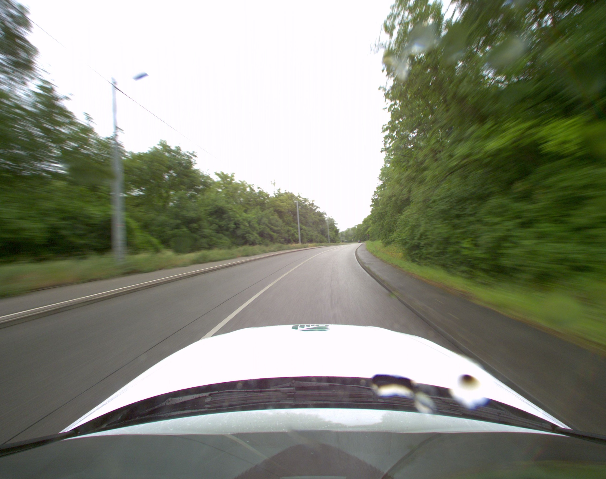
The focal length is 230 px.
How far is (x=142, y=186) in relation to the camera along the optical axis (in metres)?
19.8

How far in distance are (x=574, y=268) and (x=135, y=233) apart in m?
17.9

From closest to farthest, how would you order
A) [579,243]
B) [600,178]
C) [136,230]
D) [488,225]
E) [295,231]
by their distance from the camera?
[600,178] < [579,243] < [488,225] < [136,230] < [295,231]

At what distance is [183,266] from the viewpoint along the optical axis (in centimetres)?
1305

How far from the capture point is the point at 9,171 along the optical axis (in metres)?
13.8

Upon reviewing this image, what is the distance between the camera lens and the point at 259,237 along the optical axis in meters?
31.4

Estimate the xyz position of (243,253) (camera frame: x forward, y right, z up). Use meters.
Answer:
(21.41, -5.99, -1.44)

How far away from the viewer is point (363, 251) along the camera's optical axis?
23.3 meters

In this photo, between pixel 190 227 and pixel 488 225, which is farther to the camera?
pixel 190 227

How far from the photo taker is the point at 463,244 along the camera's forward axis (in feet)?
25.6

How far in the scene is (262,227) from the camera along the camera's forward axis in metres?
32.3

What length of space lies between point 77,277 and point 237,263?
7165mm

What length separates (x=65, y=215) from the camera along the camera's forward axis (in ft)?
36.7

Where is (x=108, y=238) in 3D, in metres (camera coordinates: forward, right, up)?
(13.35, -11.69, -0.04)

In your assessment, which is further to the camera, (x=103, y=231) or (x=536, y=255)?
(x=103, y=231)

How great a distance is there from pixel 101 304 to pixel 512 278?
10722 mm

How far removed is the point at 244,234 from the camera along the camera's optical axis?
26.8m

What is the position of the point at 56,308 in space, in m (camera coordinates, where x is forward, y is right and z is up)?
(4.83, -5.34, -1.48)

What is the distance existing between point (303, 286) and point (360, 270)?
4384mm

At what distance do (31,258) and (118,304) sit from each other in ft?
28.5

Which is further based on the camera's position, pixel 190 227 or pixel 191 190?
pixel 191 190

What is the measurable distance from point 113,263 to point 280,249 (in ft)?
71.0

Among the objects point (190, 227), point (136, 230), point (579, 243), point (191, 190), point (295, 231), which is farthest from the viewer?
point (295, 231)
